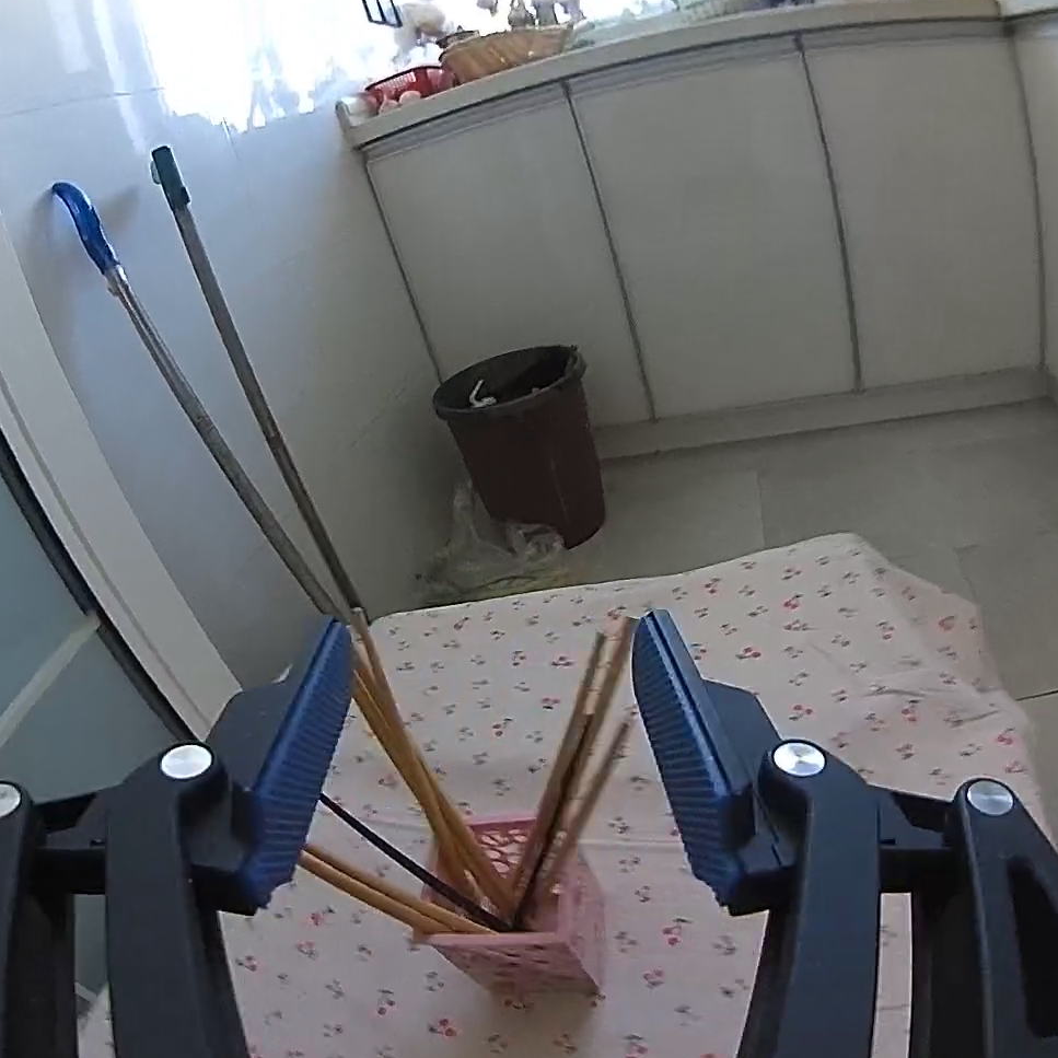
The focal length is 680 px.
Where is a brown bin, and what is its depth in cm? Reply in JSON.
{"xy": [516, 409], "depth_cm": 100.4}
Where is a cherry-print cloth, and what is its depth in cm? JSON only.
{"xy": [388, 1026], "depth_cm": 29.1}
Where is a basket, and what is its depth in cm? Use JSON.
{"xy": [486, 54], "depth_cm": 108.1}
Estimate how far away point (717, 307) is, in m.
1.121
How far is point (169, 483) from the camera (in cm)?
68.0
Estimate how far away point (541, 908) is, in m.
0.295
